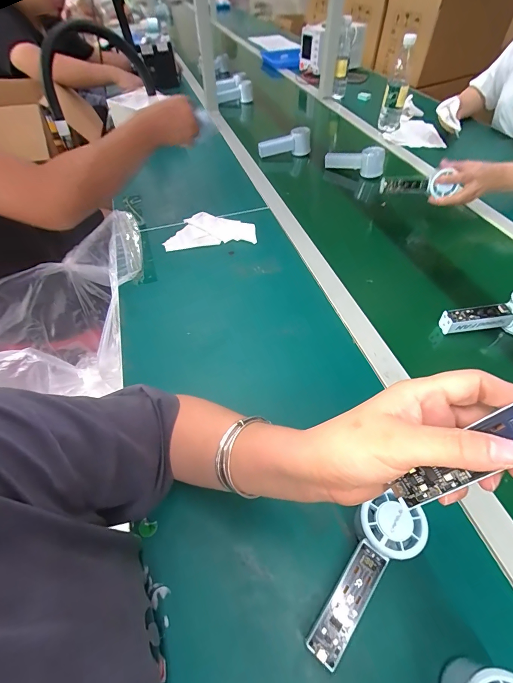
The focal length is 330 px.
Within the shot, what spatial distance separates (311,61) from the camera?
1.461 m

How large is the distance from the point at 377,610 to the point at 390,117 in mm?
1236

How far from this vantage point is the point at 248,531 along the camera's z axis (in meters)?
0.353

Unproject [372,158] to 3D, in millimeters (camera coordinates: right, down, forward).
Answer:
(302, -474, 857)

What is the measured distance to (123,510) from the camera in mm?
299

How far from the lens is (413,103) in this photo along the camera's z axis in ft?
3.740

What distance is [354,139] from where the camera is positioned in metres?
1.414

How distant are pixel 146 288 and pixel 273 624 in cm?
52.0

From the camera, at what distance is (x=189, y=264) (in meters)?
0.646

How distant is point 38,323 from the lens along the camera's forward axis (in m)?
0.828

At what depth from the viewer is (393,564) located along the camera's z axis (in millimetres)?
311

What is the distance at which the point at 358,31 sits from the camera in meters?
1.459

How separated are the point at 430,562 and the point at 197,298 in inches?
18.21

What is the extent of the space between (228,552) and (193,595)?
0.158 ft

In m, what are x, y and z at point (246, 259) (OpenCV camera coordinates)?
(-0.020, -0.160, 0.645)

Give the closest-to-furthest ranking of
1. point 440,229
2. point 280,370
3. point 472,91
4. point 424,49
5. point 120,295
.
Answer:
point 280,370, point 120,295, point 440,229, point 472,91, point 424,49

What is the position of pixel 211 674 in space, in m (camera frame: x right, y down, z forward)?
(-0.039, 0.288, 0.286)

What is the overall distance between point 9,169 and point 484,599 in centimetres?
86.5

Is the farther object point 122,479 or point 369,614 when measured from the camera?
point 369,614

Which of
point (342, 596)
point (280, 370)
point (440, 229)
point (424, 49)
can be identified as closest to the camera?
point (342, 596)

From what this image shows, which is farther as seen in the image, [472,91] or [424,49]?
[424,49]

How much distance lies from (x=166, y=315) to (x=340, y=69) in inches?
48.16

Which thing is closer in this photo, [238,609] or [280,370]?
[238,609]
